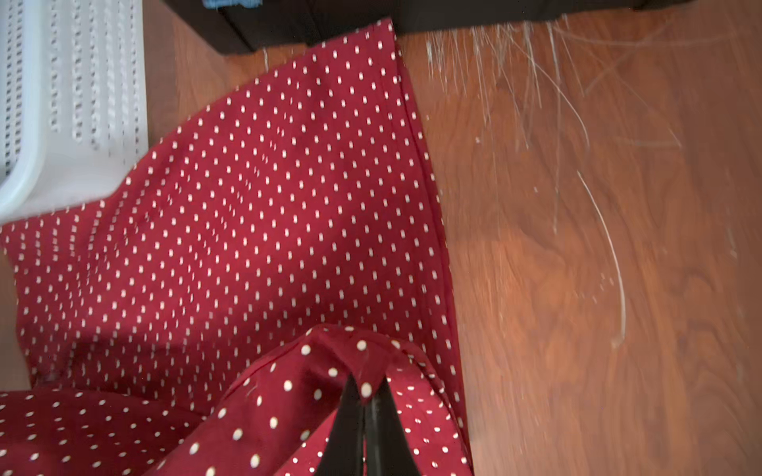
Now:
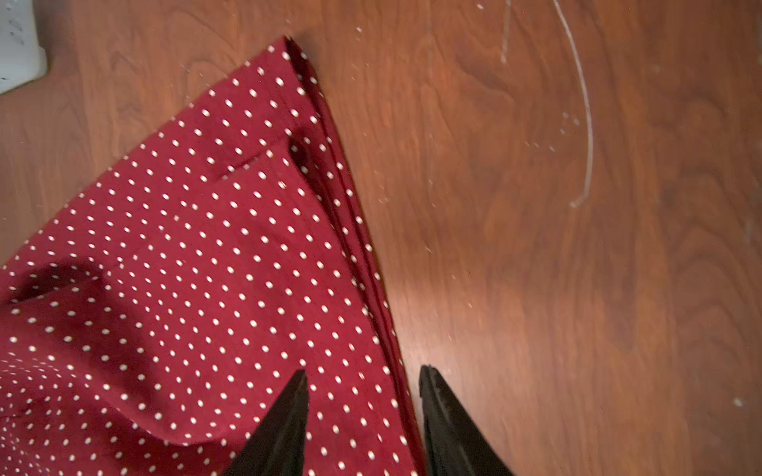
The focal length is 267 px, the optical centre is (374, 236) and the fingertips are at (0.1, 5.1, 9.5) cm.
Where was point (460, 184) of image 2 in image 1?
[525, 319]
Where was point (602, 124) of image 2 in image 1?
[630, 286]
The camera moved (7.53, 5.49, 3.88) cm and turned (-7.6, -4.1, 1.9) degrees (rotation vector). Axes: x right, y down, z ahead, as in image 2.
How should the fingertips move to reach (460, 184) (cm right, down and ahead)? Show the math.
In image 1: (525, 319)
Lens distortion: small, but non-square pixels can throw off triangulation
Estimated depth: about 15.1 cm
Right of the camera: about 4.9 cm
Down from the camera: about -2.7 cm
From the fingertips = (right, down, depth) - fingertips = (4.9, -2.7, 15.1) - (0.1, 5.1, 9.5) = (4.8, -7.8, 5.6) cm
Between the fingers? no
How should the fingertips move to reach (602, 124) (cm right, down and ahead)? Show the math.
In image 1: (630, 286)
Lens distortion: small, but non-square pixels can throw off triangulation
Estimated depth: about 13.5 cm
Right of the camera: about 11.6 cm
Down from the camera: about -5.3 cm
From the fingertips = (right, down, depth) - fingertips = (11.6, -5.3, 13.5) - (0.1, 5.1, 9.5) = (11.5, -10.4, 4.0) cm
Between the fingers? no
